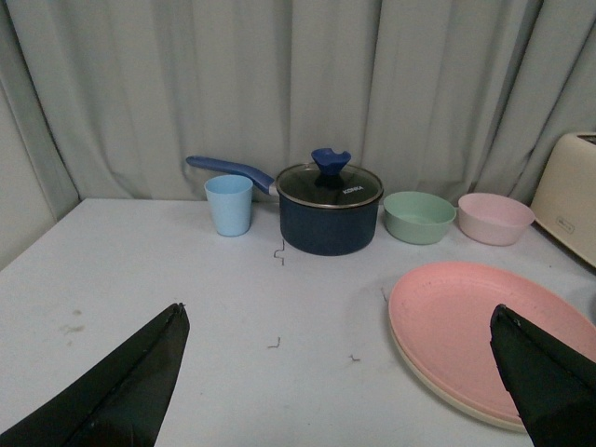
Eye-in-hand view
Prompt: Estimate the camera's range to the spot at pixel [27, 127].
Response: Approximately 57.9 centimetres.

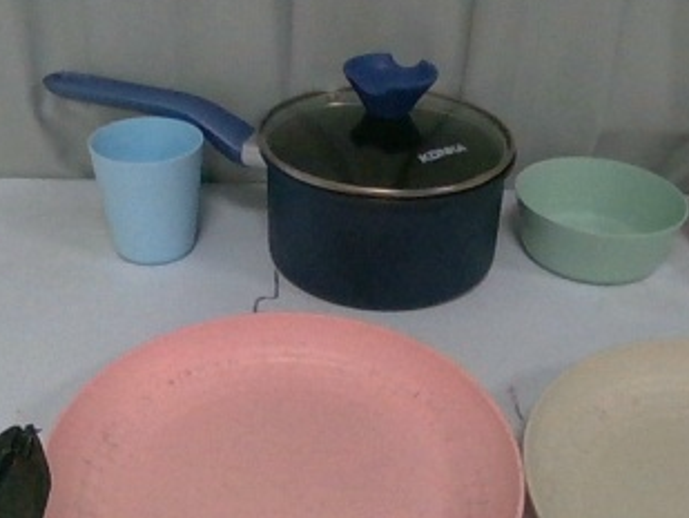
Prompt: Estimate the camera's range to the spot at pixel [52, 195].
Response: Approximately 69.7 centimetres.

